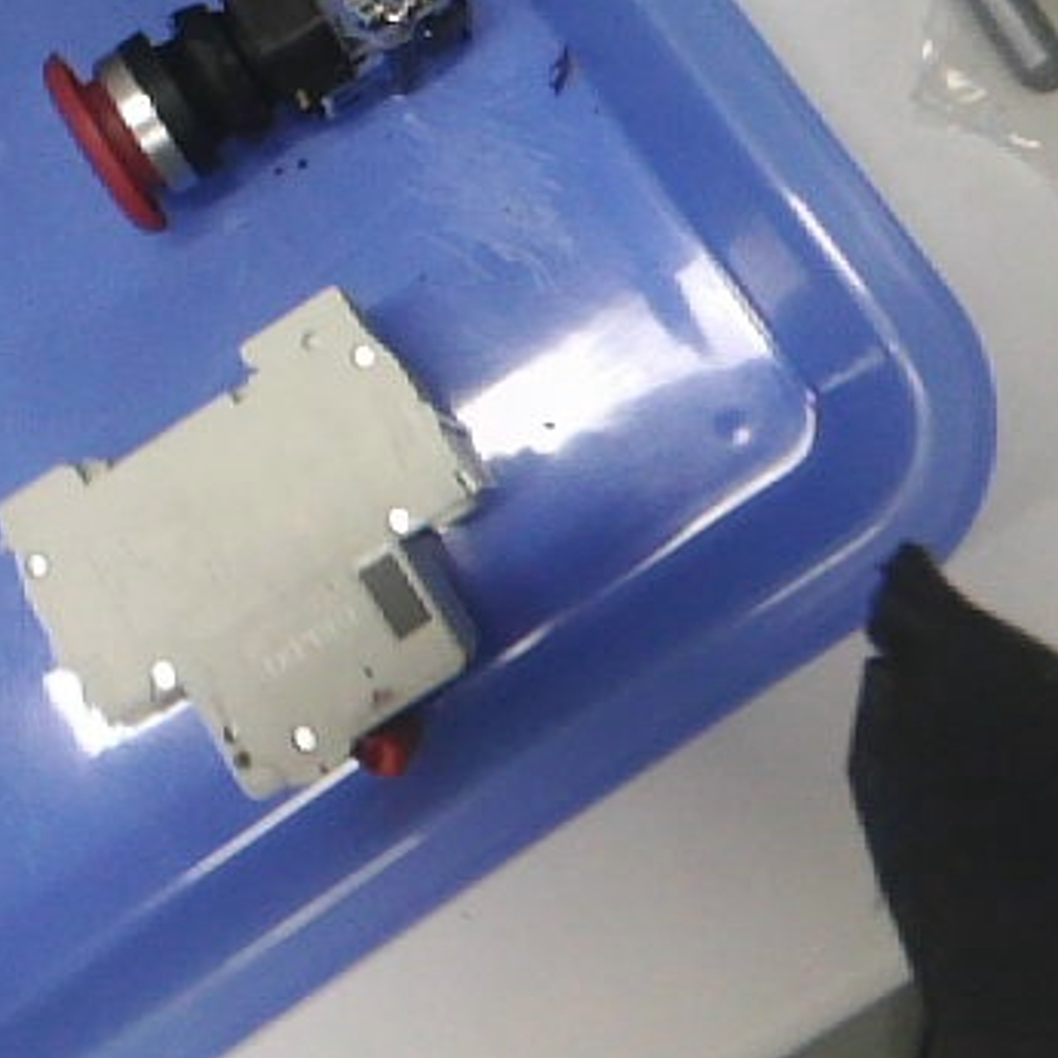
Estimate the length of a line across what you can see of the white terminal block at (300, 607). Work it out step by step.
True span ≈ 6.1 cm
Endpoints: (177, 421), (378, 726)
Span in the image = √((378 - 177)² + (726 - 421)²) = 365 px
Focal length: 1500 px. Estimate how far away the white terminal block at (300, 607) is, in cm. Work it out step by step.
Depth = focal length · true span / span in the image = 1500 · 6.1 / 365 = 25.1 cm
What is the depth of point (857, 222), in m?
0.252
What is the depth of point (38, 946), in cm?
28.8
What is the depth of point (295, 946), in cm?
25.6
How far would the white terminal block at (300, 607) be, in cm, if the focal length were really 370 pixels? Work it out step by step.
Depth = focal length · true span / span in the image = 370 · 6.1 / 365 = 6.2 cm
